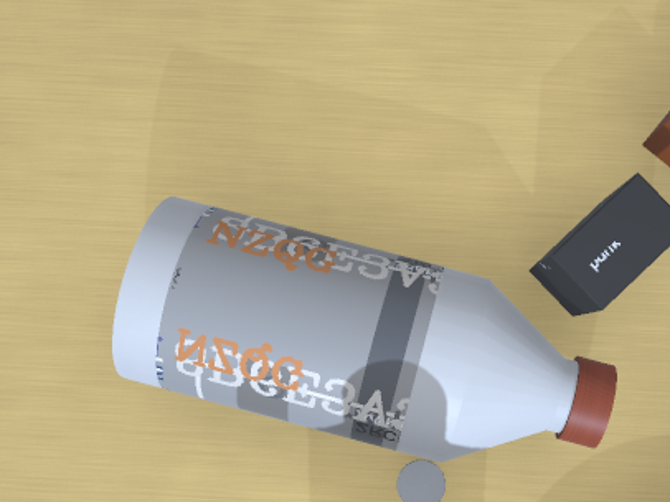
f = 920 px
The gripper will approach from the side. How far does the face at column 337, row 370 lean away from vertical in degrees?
72 deg.
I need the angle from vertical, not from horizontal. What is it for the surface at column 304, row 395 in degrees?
51 deg.
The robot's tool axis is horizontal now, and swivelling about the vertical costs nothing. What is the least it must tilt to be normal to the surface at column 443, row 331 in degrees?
71 deg.
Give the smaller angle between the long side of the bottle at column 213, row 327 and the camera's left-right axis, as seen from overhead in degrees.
15 deg.
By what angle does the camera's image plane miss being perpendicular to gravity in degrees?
8 deg.
